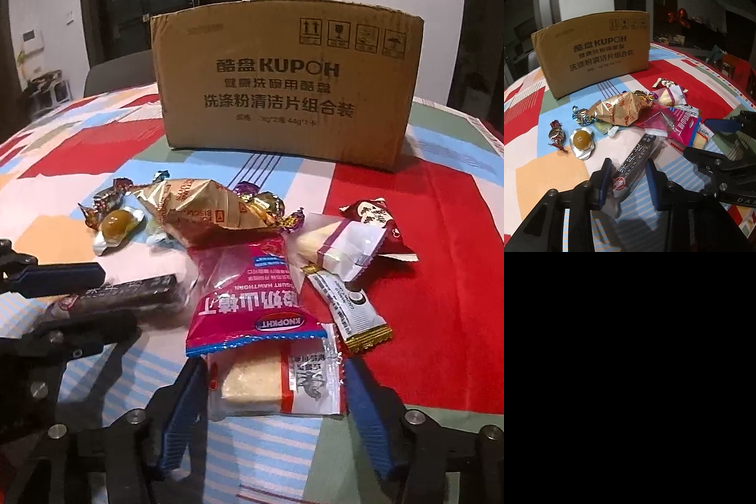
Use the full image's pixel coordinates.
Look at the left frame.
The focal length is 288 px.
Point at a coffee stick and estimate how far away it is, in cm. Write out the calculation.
Pixel: (350, 312)
Edges: (332, 316), (367, 296)
Apparent span = sqrt((367 - 332)^2 + (316 - 296)^2) = 40 px
Physical span ≈ 2.0 cm
Depth = focal length * physical span / apparent span = 288 * 2.0 / 40 = 14.4 cm
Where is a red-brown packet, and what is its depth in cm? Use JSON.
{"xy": [383, 228], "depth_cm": 15.4}
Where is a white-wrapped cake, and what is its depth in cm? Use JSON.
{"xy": [341, 242], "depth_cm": 15.2}
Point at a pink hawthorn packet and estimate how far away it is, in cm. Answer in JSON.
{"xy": [252, 298], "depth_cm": 12.2}
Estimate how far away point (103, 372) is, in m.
0.122
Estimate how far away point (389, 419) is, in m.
0.073
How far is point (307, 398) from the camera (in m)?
0.113
